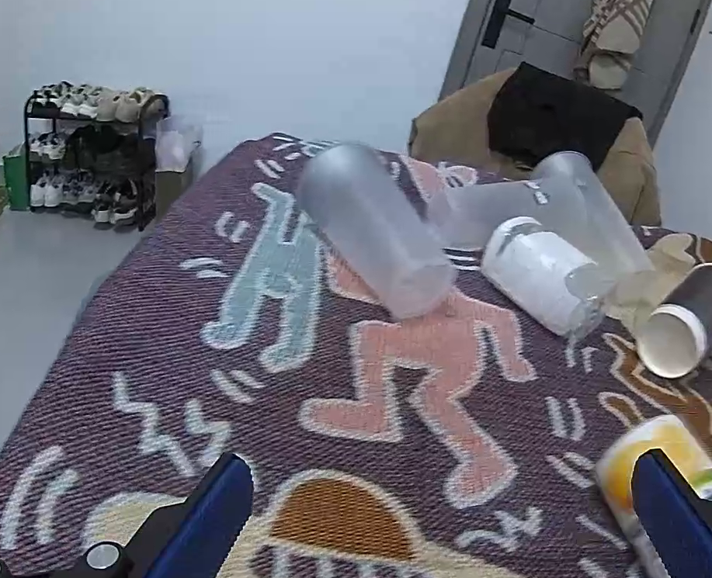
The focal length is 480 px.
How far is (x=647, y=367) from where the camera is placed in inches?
14.21

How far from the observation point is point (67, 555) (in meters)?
0.160

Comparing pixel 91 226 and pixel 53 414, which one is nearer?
pixel 53 414

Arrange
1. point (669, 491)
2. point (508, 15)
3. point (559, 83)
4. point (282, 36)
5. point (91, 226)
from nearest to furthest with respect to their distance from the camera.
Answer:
point (669, 491)
point (559, 83)
point (508, 15)
point (282, 36)
point (91, 226)

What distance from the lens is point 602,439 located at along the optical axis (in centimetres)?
28.1

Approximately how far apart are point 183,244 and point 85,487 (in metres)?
0.213

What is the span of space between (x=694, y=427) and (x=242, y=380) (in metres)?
0.345

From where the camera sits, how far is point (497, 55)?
156.8cm

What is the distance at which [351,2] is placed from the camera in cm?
152.1

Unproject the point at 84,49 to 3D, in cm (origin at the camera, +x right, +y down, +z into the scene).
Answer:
(-121.1, -102.7, 162.1)

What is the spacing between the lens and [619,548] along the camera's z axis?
0.683ft

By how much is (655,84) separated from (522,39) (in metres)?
0.586

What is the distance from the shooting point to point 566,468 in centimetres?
25.6

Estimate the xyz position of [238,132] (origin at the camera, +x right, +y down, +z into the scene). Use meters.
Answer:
(-0.489, -0.631, 1.826)

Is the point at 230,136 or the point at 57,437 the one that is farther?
the point at 230,136

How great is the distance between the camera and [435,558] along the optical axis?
0.200 metres

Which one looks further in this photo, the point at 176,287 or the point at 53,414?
the point at 176,287

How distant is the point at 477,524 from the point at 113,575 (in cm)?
20.2

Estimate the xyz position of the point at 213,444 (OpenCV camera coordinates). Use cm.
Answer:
(-7.9, 8.1, 23.8)

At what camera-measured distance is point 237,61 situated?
166.7 centimetres

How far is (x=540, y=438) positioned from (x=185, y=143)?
71.82 inches

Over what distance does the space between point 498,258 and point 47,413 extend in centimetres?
35.4

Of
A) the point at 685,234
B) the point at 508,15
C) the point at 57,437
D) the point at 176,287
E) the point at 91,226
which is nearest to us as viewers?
the point at 57,437
